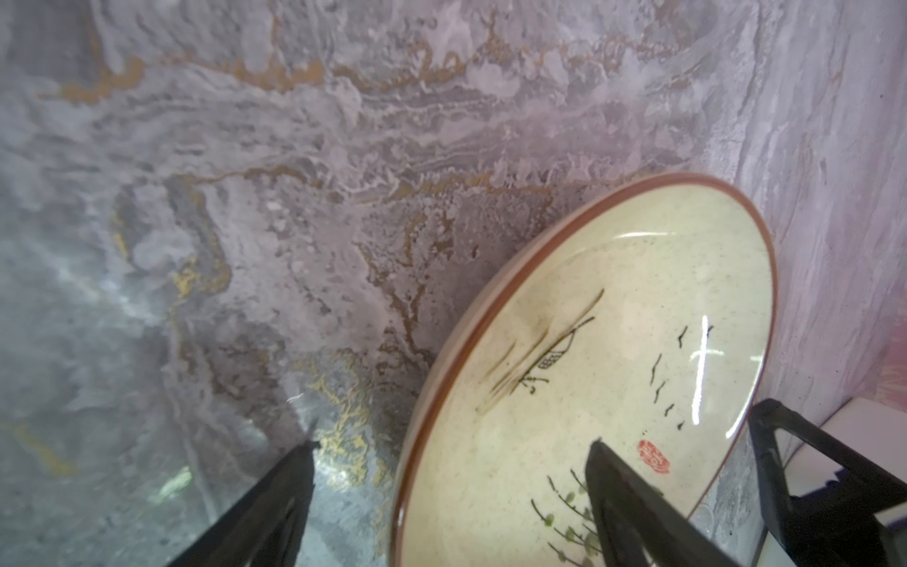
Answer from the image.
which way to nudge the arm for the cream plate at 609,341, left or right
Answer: right
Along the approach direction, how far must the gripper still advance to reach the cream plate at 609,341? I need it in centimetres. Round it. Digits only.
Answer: 5
